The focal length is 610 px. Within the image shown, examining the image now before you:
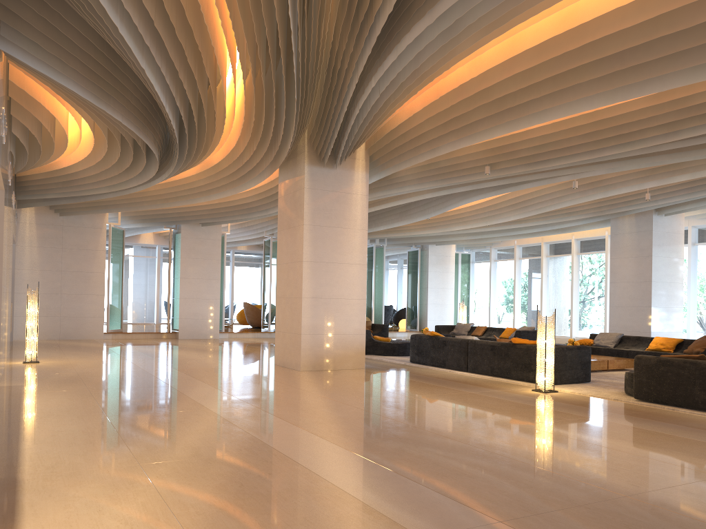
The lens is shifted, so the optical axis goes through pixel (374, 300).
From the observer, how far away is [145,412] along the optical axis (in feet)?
20.5

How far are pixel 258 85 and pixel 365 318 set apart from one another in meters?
4.34

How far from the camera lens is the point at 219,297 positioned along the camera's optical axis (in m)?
19.3

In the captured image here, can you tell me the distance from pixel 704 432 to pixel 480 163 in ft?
20.8

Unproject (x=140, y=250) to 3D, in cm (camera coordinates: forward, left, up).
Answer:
(2543, 970, 206)

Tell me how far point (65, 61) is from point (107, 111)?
1205 mm

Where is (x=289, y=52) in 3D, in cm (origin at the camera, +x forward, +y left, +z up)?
(939, 129, 380)

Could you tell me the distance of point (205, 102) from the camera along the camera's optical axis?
28.1 feet

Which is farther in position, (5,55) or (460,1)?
(5,55)

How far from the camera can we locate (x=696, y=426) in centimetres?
610

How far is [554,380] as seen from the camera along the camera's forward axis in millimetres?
9017

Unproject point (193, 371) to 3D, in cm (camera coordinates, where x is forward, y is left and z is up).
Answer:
(1001, 296, -118)

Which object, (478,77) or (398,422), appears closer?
(398,422)

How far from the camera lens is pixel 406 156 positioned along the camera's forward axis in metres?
10.2

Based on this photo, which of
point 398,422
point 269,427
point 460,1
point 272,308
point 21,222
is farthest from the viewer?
point 272,308

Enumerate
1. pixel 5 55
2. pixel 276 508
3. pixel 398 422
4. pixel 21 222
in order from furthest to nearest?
pixel 21 222 > pixel 5 55 > pixel 398 422 > pixel 276 508

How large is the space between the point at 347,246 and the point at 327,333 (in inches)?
62.5

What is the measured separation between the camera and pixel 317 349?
10.5 meters

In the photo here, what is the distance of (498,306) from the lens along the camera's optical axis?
935 inches

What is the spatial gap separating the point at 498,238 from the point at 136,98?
1492 centimetres

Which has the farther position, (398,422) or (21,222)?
(21,222)

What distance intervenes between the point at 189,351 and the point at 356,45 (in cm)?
969

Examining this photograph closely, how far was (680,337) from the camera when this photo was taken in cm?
1551
